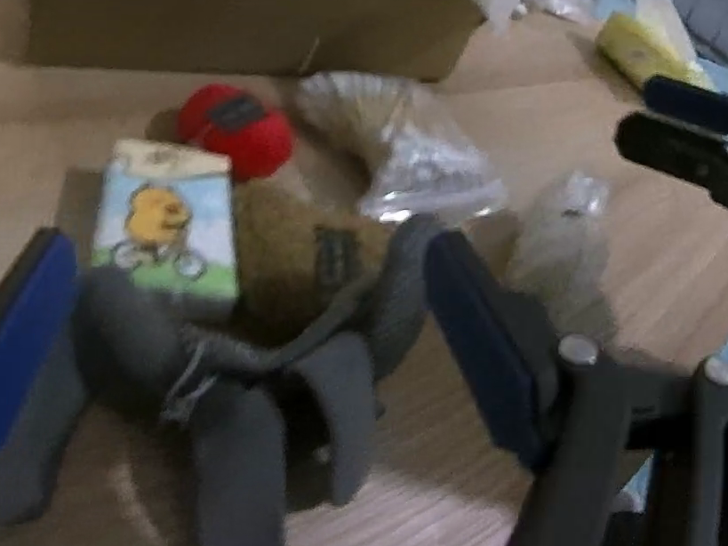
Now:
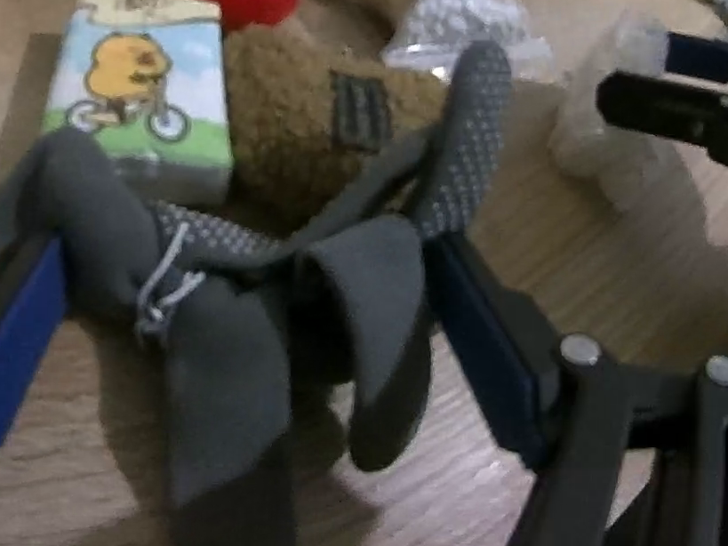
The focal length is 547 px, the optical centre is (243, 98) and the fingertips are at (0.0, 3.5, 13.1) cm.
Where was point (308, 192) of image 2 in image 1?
[295, 318]
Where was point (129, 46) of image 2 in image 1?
[159, 197]
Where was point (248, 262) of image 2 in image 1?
[251, 366]
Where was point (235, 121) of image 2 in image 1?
[240, 262]
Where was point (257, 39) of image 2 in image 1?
[258, 195]
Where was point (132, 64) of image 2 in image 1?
[161, 213]
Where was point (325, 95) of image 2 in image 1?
[310, 247]
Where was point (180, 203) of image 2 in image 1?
[199, 324]
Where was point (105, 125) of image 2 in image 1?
[142, 264]
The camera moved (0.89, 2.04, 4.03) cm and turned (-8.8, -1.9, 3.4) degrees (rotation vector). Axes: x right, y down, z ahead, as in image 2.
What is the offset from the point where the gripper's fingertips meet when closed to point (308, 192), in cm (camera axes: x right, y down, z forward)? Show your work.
In image 1: (295, 318)
Lens distortion: too large to triangulate
Depth by eye ≈ 13.2 cm
Right of the camera = (x − centre x) × depth ÷ focal length = (308 − 243) × 13.2 ÷ 547 = 1.6 cm
Down from the camera = (y − centre y) × depth ÷ focal length = (192 − 98) × 13.2 ÷ 547 = 2.3 cm
Offset = (right, down, depth) − fingertips = (1.6, 2.3, 13.2) − (0.0, 3.5, 13.1) = (1.6, -1.2, 0.1) cm
Is that point where the fingertips would close? maybe
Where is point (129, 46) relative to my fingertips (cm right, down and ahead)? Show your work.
In image 1: (159, 197)
Lens distortion: small
Corrected for the turn = (159, 197) rotated by (8.8, 1.9, -3.4) degrees = (182, 116)
Shift in y = 116 − 46 = 70 px
Pixels from centre = 116 − 98 = 18 px
Depth = (focal length × move down − pixels from centre × move ahead) ÷ shift = (547 × 2.04 − 18 × 4.03) ÷ 70 = (1115.88 − 72.54) ÷ 70 = 1043.34 ÷ 70 = 14.9 cm
Right of the camera = (x − centre x) × depth ÷ focal length = (129 − 243) × 14.9 ÷ 547 = -3.1 cm
Down from the camera = (y − centre y) × depth ÷ focal length = (46 − 98) × 14.9 ÷ 547 = -1.4 cm
Offset = (right, down, depth) − fingertips = (-3.1, -1.4, 14.9) − (0.0, 3.5, 13.1) = (-3.1, -4.9, 1.8) cm
Is that point where the fingertips would close? no
